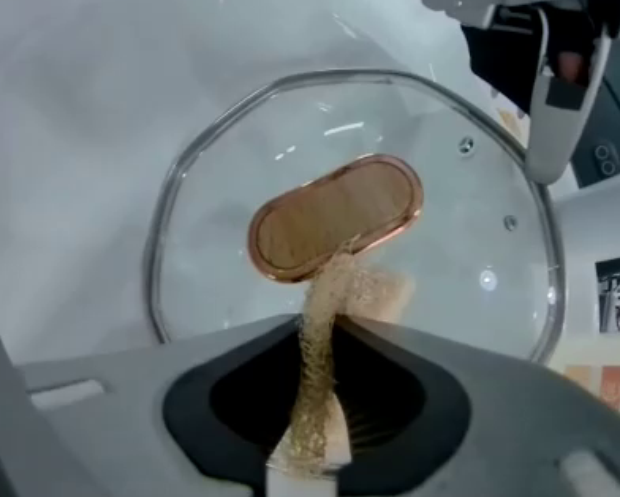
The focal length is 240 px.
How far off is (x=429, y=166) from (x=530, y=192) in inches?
4.12

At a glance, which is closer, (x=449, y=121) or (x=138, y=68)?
(x=138, y=68)

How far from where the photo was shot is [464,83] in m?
0.192

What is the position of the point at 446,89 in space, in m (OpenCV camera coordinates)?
(0.159, -0.178, 0.209)

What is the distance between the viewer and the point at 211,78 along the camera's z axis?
195 mm

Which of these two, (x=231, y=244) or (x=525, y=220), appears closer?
(x=525, y=220)

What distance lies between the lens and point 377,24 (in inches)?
7.10

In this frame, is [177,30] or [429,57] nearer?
[177,30]

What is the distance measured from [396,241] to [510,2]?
0.216 metres

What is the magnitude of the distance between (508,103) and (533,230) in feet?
0.517

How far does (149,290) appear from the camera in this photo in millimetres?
186

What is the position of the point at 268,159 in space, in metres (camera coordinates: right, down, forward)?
(-0.045, -0.092, 0.237)

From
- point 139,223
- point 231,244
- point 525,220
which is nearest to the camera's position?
point 525,220

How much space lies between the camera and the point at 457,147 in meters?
0.195

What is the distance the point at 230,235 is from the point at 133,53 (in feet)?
0.681

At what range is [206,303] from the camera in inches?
8.16

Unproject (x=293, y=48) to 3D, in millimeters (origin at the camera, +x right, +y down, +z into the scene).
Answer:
(-21, -208, 197)

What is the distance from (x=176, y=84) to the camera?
0.595 ft

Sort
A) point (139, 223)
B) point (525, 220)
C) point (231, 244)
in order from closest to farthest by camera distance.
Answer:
point (525, 220) → point (139, 223) → point (231, 244)

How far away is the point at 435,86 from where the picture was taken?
0.722ft

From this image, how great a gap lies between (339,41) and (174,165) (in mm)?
209

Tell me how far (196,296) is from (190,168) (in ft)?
0.377

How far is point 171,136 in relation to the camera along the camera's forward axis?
0.619ft
